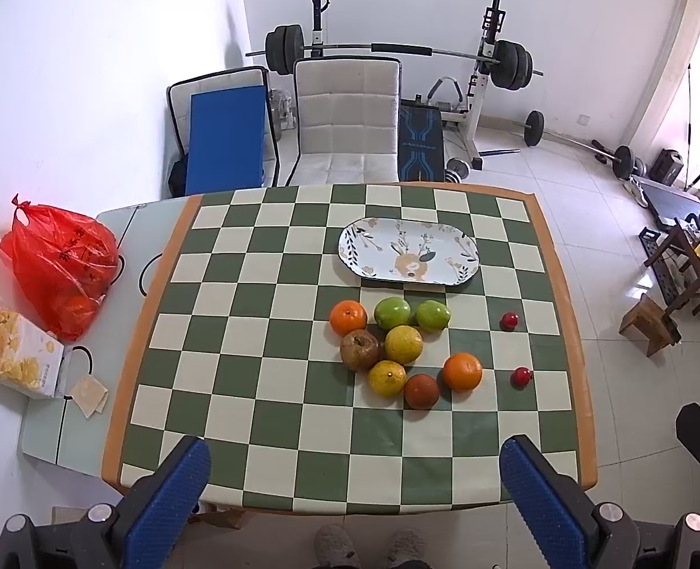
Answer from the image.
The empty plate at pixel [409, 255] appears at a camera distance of 68.9 centimetres.
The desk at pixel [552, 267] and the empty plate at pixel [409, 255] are 32.9 centimetres apart.
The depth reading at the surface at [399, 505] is 43.7 centimetres.
